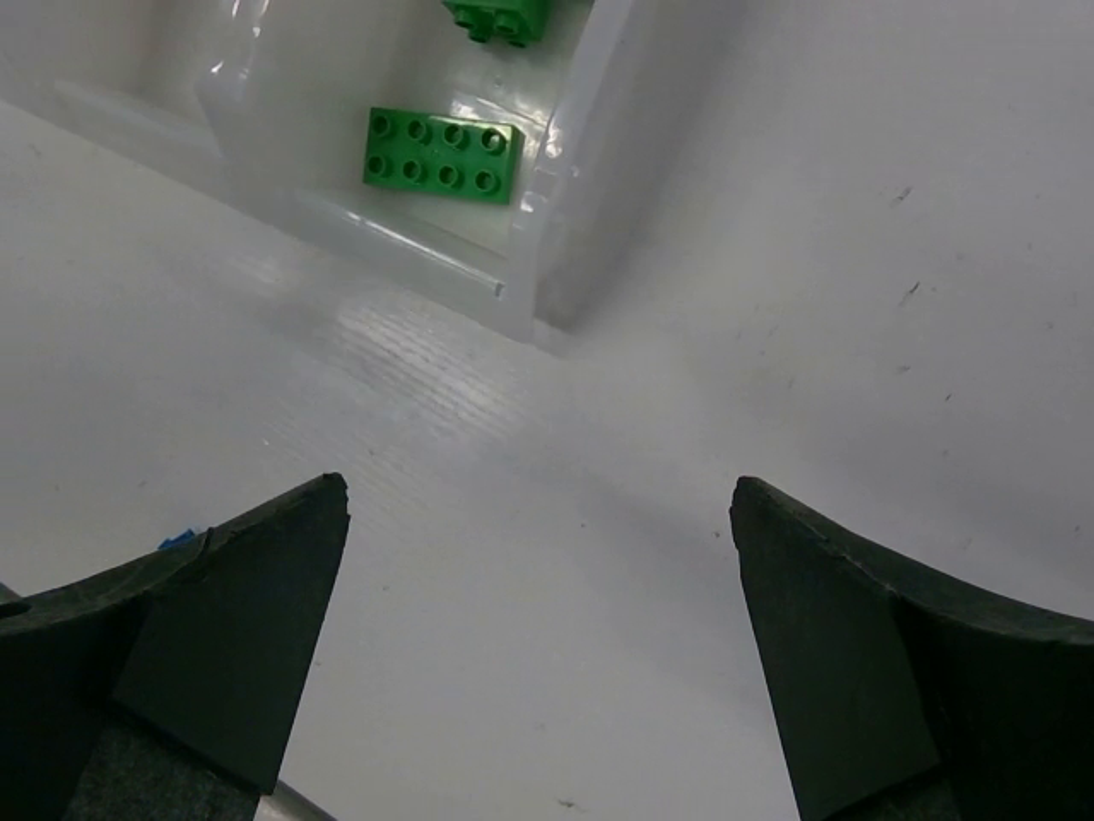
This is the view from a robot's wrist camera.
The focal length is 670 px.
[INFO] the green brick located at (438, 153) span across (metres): 0.030
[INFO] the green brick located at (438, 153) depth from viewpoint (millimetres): 277
